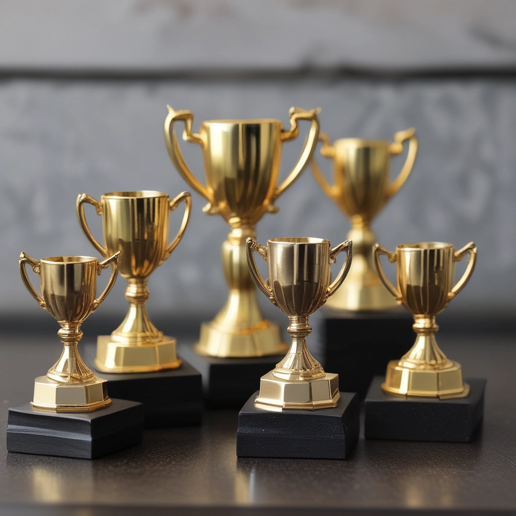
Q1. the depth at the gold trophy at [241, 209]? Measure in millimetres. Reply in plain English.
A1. Looking through the camera, the gold trophy at [241, 209] is about 993 mm away.

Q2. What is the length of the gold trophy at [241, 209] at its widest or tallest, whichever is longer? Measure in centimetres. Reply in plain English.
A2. The longest measurement of the gold trophy at [241, 209] is around 17.5 cm.

